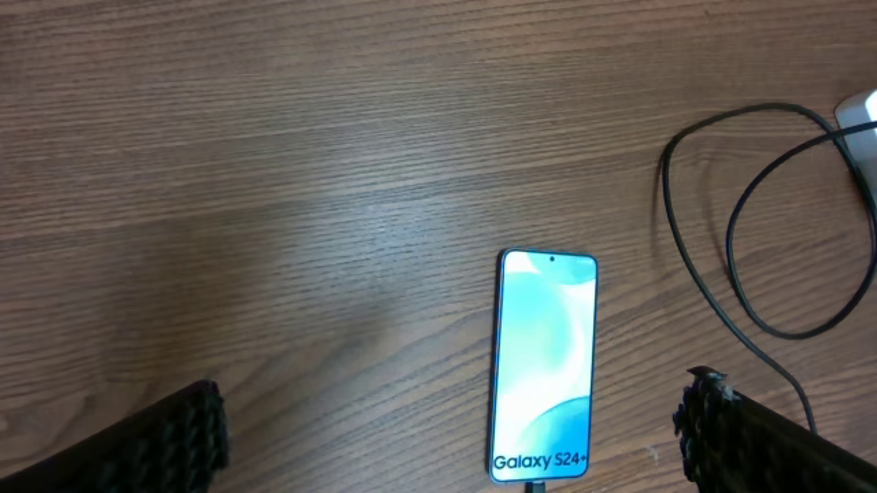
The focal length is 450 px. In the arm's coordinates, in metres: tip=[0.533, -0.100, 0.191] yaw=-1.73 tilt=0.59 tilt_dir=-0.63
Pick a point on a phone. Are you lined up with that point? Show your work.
Phone: pixel (546, 289)
Going straight down, the gripper lands at: (349, 317)
Offset right in the image ~ 0.132 m
Offset up in the image ~ 0.018 m
Image right, in the arm's axes = (cos(yaw), sin(yaw)) = (cos(-1.73), sin(-1.73)) = (-0.159, -0.987)
Image up, in the arm's axes = (-sin(yaw), cos(yaw)) = (0.987, -0.159)
Move = offset right * image right + offset up * image up = 0.132 * (-0.159, -0.987) + 0.018 * (0.987, -0.159) = (-0.003, -0.133) m
Target = tip + move = (0.533, -0.100) + (-0.003, -0.133) = (0.530, -0.233) m
Distance to move = sqrt((-0.003)**2 + (-0.133)**2) = 0.133 m
Lined up (within 0.02 m)? 0.133 >= 0.02, so no
